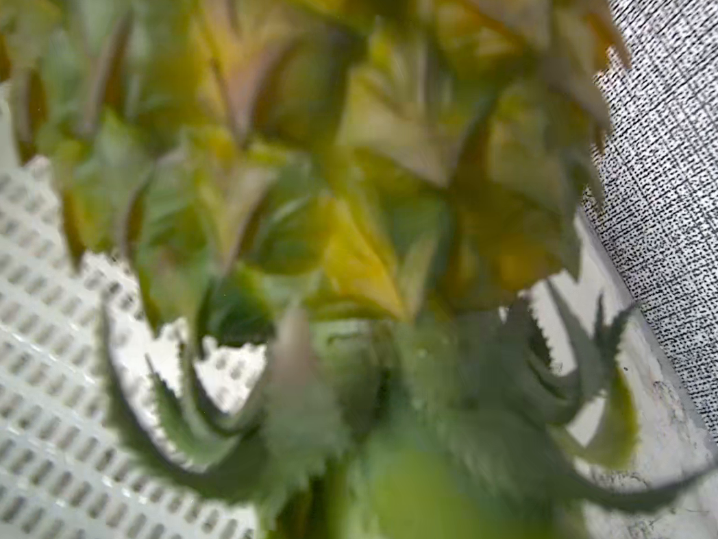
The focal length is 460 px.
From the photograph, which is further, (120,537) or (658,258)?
(658,258)

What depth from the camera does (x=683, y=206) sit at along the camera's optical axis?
0.328 metres

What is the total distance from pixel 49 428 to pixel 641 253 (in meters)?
0.418

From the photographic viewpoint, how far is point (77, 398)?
24.7 centimetres

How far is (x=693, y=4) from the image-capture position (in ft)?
0.954

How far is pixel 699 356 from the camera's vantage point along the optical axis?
339mm

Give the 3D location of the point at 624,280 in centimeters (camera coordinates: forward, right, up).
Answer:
(38.3, 23.8, -0.9)

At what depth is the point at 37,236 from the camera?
0.270 meters

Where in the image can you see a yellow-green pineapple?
(320,97)

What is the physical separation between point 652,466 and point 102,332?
35.8 centimetres

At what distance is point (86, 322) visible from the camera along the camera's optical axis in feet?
0.855

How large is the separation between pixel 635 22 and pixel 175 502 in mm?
421

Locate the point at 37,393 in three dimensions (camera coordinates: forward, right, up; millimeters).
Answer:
(245, -153, -57)

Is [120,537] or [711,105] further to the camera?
[711,105]

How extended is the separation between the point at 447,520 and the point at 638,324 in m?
0.360

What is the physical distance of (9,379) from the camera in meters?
0.245

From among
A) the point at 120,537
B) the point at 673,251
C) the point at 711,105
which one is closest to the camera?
the point at 120,537

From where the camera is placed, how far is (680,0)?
11.67 inches
